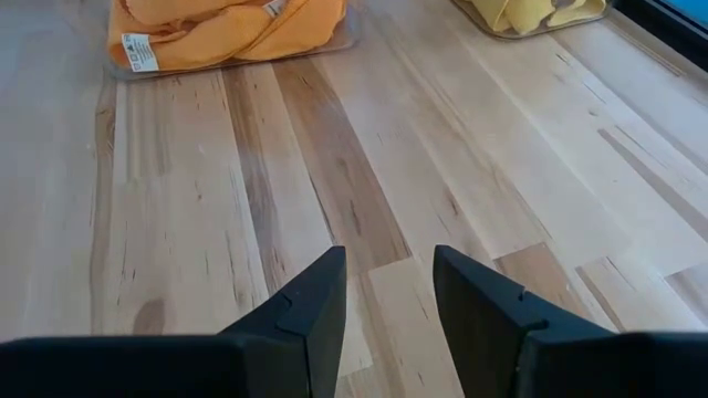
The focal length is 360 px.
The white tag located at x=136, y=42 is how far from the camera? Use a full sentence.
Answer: The white tag located at x=136, y=42 is at a depth of 29.0 centimeters.
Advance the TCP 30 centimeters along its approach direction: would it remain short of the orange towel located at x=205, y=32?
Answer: No
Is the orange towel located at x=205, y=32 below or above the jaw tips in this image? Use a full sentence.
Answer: The orange towel located at x=205, y=32 appears above the jaw tips in the image.
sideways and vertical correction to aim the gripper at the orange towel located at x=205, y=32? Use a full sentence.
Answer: Centering the claw on the orange towel located at x=205, y=32 means moving it 14.0 centimeters to the left and 8.2 centimeters up.
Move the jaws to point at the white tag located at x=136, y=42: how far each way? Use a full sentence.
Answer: The gripper is lined up with the white tag located at x=136, y=42 once it moves 19.5 centimeters to the left and 7.4 centimeters up.
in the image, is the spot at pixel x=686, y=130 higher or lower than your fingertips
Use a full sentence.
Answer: In the image, the spot at pixel x=686, y=130 appears higher than the fingertips.
